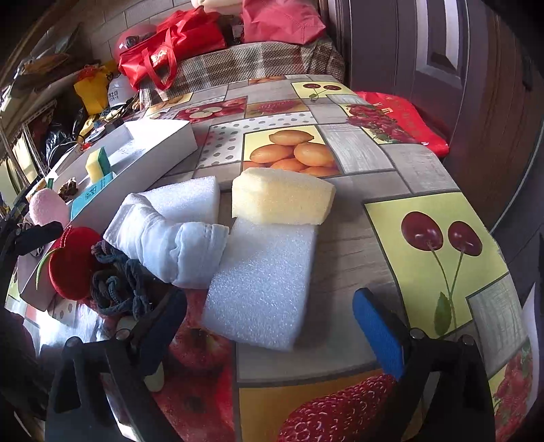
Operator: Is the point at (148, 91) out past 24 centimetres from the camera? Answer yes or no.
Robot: yes
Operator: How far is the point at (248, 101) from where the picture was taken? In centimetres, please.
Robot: 36.0
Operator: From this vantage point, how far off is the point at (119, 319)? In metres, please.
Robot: 0.117
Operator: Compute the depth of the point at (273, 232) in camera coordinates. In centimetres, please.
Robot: 12.4
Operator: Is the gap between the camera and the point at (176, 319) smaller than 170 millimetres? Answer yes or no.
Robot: yes
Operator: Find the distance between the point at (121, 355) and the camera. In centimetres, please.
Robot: 5.2
